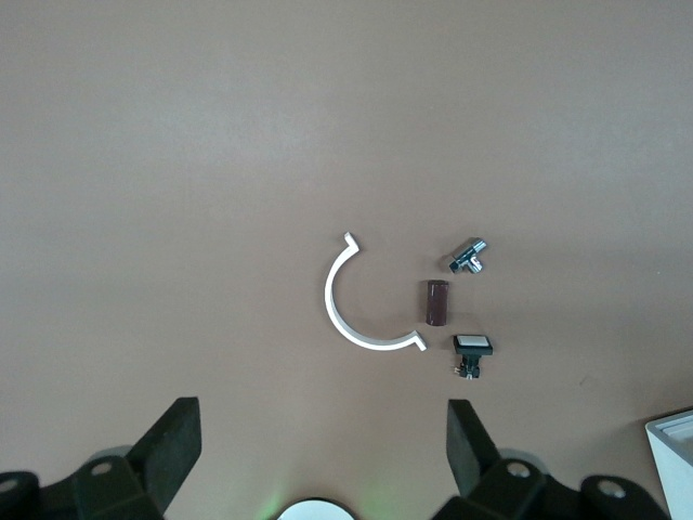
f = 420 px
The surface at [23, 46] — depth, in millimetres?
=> 575 mm.
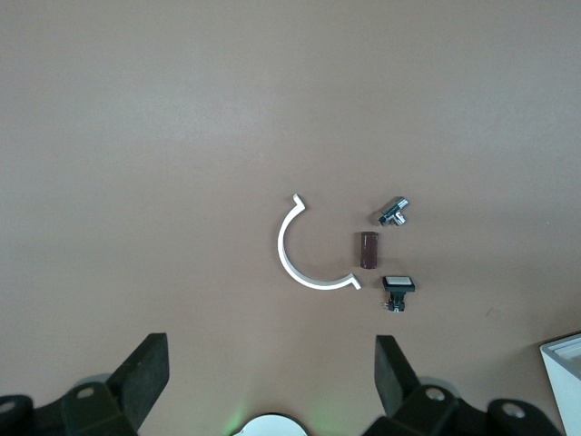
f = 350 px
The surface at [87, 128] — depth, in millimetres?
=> 615 mm.
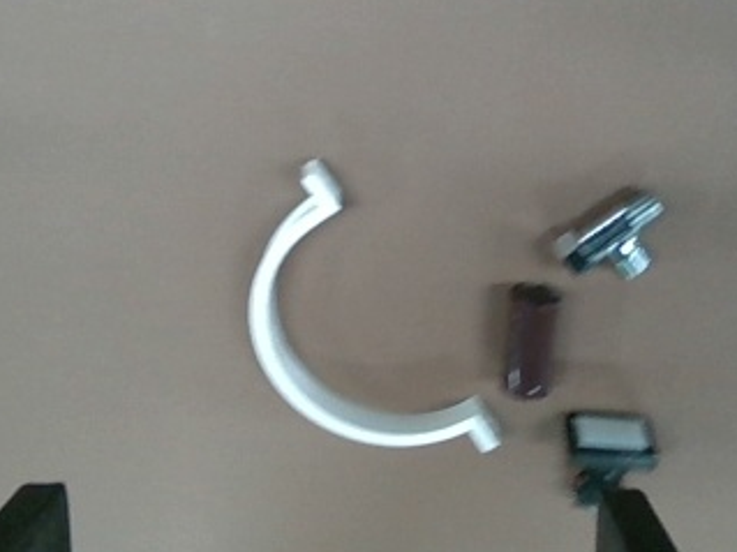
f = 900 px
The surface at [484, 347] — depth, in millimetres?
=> 535 mm.
